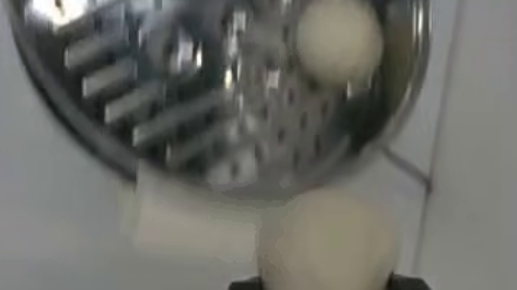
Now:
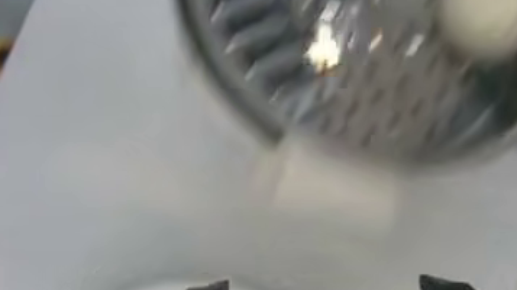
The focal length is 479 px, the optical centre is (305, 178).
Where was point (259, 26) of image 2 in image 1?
[113, 69]
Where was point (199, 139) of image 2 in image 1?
[71, 182]
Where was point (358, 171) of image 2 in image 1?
[216, 208]
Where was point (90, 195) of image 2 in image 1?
out of view
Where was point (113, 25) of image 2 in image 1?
out of view
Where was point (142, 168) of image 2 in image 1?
[9, 218]
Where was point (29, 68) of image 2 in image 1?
out of view
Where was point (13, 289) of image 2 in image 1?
out of view
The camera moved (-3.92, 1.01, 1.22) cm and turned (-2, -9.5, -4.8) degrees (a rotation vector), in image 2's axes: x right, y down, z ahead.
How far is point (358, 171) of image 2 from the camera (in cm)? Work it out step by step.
In image 1: (216, 208)
Lens distortion: small
Corrected for the turn = (216, 208) rotated by (2, 9.5, 4.8) degrees = (295, 187)
Parallax in x = 295 - 358 = -63 px
Pixels from centre = 295 - 305 = -10 px
Depth = (focal length * move right - pixels from centre * move ahead) / parallax = (479 * (-3.92) - (-10) * 1.22) / (-63) = (-1877.68 - (-12.2)) / (-63) = -1865.48 / (-63) = 29.6 cm
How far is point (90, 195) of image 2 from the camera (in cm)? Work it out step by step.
In image 1: out of view, so can't triangulate
Estimated depth ~ 44.4 cm
